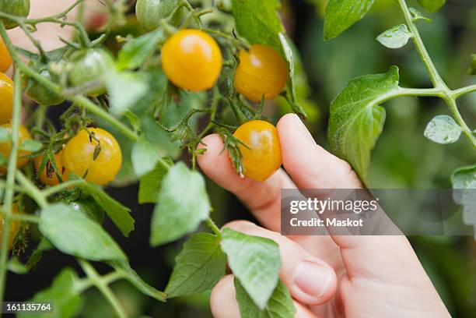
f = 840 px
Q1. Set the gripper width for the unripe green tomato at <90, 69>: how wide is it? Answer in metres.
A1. The real-world width of the unripe green tomato at <90, 69> is close to 0.019 metres.

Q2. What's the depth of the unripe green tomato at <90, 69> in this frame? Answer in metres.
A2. The estimated depth of the unripe green tomato at <90, 69> from the camera is 0.343 metres.

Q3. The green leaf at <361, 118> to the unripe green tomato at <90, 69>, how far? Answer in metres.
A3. The actual distance between the green leaf at <361, 118> and the unripe green tomato at <90, 69> is close to 0.139 metres.

